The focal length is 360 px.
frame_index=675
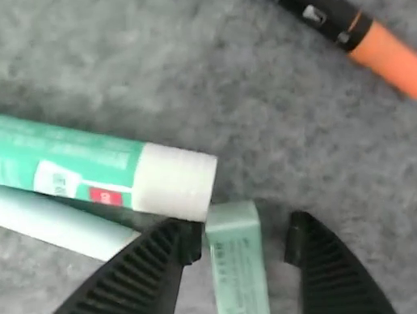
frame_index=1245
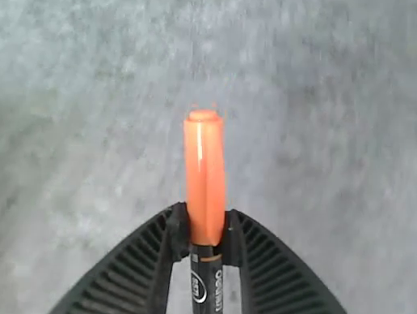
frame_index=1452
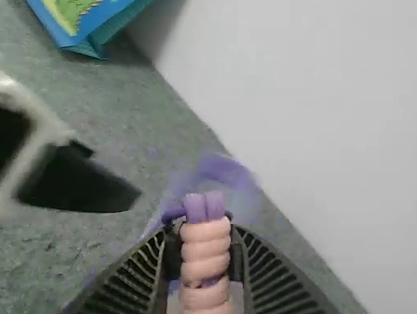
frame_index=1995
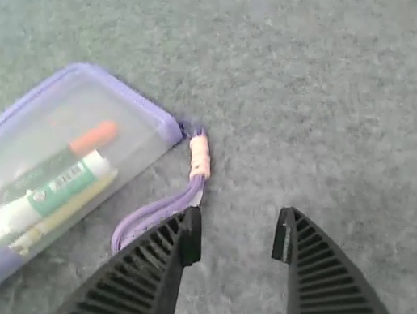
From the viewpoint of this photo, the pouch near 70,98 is 37.5cm away.
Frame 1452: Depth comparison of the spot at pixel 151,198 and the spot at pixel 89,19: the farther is the spot at pixel 89,19.
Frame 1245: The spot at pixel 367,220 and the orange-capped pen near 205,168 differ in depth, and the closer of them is the orange-capped pen near 205,168.
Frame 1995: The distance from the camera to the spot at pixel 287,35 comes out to 39.5cm.
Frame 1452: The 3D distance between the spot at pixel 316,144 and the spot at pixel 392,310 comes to 25.5cm.
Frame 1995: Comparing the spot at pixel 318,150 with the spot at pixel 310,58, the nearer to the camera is the spot at pixel 318,150.
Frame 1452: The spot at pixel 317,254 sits 52.9cm from the camera.
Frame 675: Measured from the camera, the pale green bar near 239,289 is 11.2cm away.
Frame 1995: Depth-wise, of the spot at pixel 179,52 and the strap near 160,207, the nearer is the strap near 160,207.
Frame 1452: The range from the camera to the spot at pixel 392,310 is 49.7cm.
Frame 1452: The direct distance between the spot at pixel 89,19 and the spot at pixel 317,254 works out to 50.1cm.
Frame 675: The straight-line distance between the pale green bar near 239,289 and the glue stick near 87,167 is 5.8cm.
